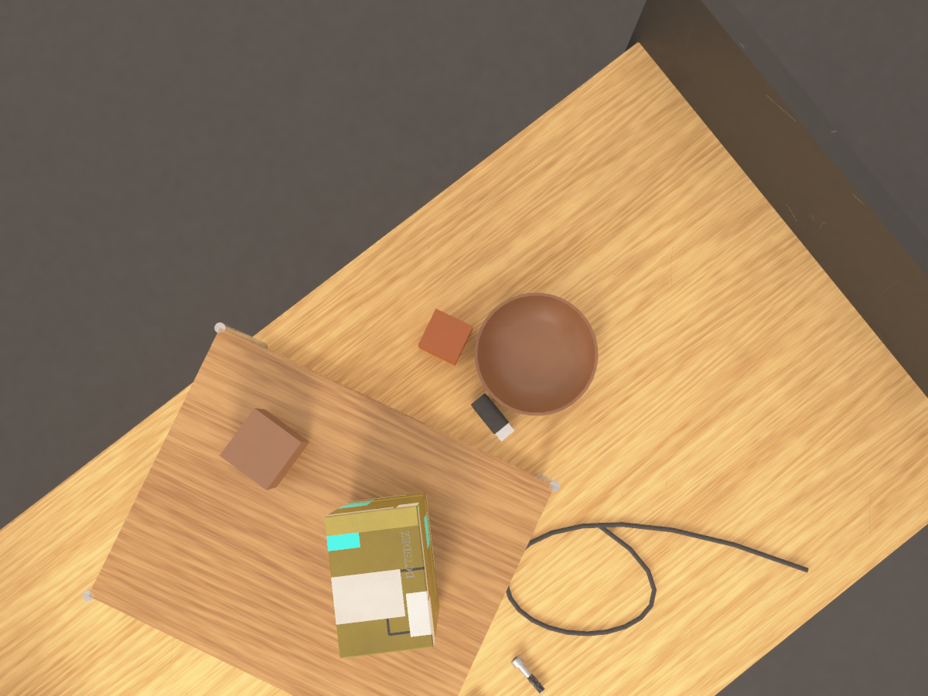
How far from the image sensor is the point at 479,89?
5.873 feet

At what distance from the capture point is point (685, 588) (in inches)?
42.35

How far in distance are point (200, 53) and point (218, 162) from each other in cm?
18.8

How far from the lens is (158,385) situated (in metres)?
1.751

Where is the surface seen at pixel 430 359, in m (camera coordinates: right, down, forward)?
(-0.034, 0.012, 1.094)

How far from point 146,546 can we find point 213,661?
0.774ft

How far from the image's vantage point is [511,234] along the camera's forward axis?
1.105m

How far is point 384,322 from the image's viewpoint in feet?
3.601

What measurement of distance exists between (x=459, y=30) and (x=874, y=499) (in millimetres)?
1074

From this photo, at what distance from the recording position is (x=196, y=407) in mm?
897

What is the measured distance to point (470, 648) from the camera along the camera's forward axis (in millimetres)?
881

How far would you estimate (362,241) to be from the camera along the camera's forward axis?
69.68 inches

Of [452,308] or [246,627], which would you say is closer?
[246,627]

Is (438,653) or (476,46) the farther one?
(476,46)

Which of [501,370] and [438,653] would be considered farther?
[501,370]

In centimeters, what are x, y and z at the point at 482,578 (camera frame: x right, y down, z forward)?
(1.5, 19.0, 88.5)

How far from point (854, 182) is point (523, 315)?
1.110 ft
